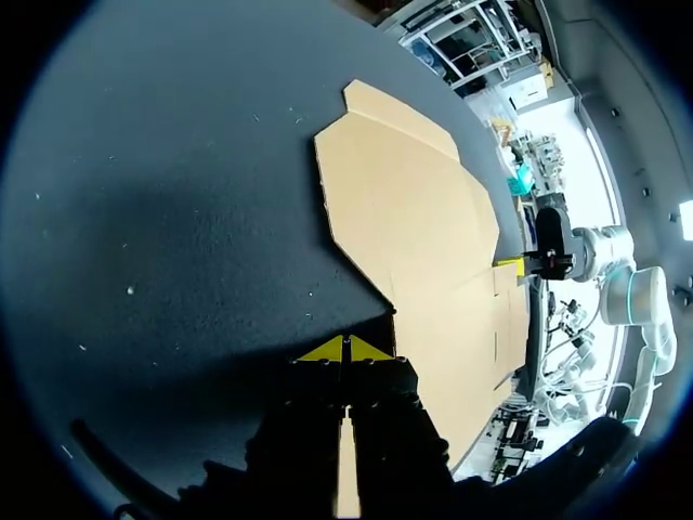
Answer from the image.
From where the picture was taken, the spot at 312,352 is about 85 mm away.
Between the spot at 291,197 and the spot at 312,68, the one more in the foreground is the spot at 291,197.
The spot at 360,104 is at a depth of 149 mm.
